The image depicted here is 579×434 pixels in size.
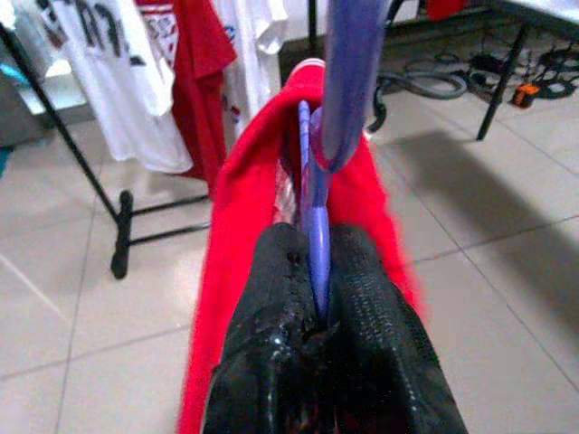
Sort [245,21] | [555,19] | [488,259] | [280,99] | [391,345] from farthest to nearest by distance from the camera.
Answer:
[488,259]
[245,21]
[555,19]
[280,99]
[391,345]

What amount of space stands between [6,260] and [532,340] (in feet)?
4.74

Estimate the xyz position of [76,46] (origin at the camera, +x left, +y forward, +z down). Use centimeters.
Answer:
(45.9, 77.5, -35.1)

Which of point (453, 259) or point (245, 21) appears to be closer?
point (245, 21)

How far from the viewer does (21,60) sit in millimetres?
760

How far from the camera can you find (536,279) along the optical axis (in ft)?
3.02

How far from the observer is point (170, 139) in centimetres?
84.1

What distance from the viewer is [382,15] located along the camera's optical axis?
0.05 meters

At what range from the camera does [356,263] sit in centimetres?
7.1

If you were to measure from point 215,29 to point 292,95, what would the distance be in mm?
634

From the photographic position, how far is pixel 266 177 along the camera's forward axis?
143mm

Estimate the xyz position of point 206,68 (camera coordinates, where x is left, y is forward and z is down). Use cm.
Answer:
(16.7, 72.0, -28.3)

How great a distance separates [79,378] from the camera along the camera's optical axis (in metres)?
0.84

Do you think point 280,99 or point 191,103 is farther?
point 191,103

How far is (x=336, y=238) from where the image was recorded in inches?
3.15

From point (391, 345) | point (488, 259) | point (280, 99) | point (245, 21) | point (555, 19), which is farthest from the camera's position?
point (488, 259)

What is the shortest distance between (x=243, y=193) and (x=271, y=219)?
16 millimetres

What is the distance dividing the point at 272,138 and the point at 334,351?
0.09 m

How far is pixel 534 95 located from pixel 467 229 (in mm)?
772

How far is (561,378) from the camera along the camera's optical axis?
771 mm

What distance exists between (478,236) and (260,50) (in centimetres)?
76.8

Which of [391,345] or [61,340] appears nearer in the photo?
[391,345]

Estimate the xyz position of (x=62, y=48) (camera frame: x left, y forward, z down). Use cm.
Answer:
(49.9, 79.1, -35.5)
